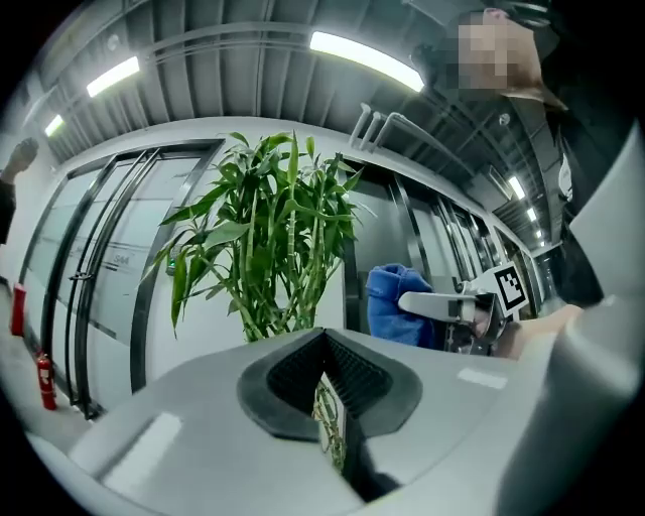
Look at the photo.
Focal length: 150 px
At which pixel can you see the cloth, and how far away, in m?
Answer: column 388, row 312, 0.18 m
